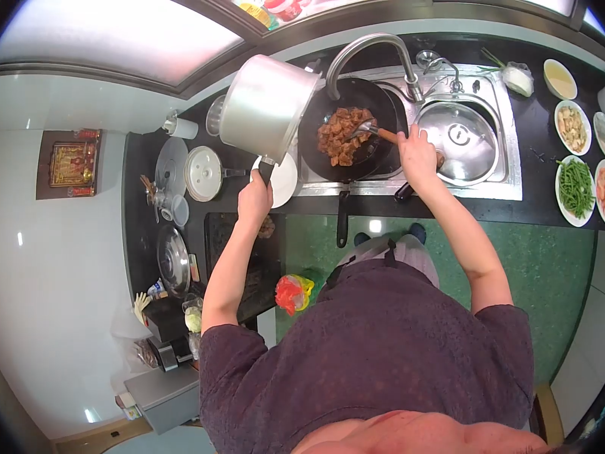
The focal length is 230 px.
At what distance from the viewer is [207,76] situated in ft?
2.583

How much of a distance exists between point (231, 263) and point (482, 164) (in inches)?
31.93

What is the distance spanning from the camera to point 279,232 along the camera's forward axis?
6.148ft

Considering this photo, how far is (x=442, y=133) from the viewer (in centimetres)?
65.8

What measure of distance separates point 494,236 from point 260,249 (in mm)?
1803

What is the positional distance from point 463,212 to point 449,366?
277mm

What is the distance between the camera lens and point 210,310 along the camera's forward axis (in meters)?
0.411

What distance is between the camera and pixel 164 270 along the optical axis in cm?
145.8

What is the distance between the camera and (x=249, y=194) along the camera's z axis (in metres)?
0.516

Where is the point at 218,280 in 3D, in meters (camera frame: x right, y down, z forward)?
(-0.171, 0.108, 0.441)

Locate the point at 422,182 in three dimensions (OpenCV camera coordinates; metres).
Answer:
(0.231, -0.086, 0.402)

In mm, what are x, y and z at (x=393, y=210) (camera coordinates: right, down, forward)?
(276, -50, 670)

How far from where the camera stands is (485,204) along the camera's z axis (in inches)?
20.59

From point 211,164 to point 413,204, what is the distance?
0.923m

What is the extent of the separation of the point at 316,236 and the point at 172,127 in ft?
4.155

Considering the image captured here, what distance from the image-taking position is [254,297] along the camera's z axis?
1.591 metres

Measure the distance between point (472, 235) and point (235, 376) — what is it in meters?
0.425

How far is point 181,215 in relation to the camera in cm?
129.2
